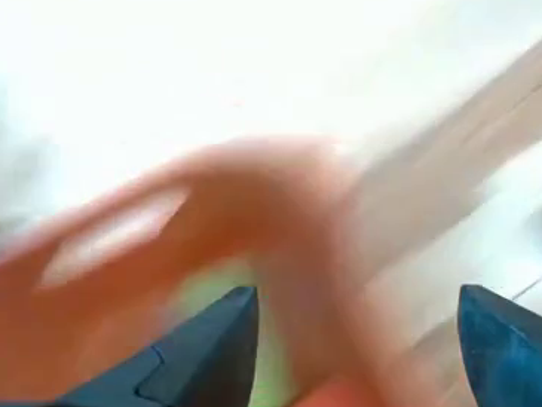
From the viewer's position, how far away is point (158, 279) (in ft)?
0.70

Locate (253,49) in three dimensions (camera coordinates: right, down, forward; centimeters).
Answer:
(-0.8, -7.4, 23.8)

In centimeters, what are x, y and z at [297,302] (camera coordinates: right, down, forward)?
(1.2, 4.3, 20.6)

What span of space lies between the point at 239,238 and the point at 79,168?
0.09 m

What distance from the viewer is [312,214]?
214 millimetres

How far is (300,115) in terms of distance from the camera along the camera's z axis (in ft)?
0.74

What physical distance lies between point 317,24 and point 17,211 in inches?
6.60

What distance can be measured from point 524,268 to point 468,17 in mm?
122

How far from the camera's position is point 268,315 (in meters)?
0.21

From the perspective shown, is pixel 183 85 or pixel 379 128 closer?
pixel 379 128

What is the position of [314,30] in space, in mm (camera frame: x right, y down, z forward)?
(21, -84, 236)

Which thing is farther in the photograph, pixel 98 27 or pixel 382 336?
pixel 98 27

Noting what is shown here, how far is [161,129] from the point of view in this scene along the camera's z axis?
9.28 inches

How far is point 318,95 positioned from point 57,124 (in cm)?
12.7

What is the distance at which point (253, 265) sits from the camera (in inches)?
8.32

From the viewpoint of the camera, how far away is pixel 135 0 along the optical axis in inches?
10.04

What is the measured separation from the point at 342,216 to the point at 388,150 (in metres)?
0.04

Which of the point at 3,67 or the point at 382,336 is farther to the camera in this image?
the point at 3,67

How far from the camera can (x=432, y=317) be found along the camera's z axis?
19.5 cm

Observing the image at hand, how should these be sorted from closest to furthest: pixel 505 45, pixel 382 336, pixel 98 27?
pixel 382 336 → pixel 505 45 → pixel 98 27

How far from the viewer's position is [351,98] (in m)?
0.22

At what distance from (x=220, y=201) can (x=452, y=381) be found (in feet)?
0.41

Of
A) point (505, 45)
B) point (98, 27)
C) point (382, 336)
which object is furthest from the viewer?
point (98, 27)
